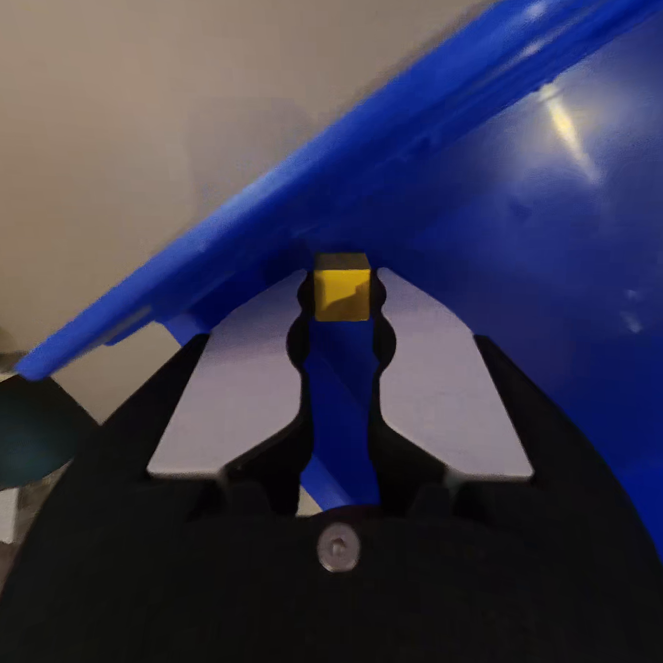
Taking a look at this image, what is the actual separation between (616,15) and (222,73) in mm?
126

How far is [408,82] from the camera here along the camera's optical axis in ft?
0.153

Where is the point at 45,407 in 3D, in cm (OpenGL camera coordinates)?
(-23.6, -6.1, -31.2)

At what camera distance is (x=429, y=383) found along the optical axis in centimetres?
8.1

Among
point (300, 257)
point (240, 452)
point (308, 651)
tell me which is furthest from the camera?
point (300, 257)

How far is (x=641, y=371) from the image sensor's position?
0.510 feet

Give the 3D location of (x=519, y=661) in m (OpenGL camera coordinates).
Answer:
(0.021, -0.037, -0.043)

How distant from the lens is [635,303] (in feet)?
0.466

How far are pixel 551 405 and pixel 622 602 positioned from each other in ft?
0.111

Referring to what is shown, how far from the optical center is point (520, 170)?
12.7cm

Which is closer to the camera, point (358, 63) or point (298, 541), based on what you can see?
point (298, 541)

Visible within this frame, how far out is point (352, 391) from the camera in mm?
192

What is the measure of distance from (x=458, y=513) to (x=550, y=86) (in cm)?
13.6

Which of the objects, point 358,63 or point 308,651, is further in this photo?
point 358,63

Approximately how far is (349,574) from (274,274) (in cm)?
13.2

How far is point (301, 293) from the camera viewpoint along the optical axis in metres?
0.112

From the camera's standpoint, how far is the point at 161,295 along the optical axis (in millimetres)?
76

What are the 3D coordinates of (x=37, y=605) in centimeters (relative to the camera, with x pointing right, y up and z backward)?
(-3.8, -3.5, -5.2)

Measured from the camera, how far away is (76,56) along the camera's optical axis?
0.137 meters

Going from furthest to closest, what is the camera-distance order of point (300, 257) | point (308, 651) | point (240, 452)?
point (300, 257)
point (240, 452)
point (308, 651)

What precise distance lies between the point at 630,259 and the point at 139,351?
0.240 meters

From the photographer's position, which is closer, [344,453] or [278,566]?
[278,566]

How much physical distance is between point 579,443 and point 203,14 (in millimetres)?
174
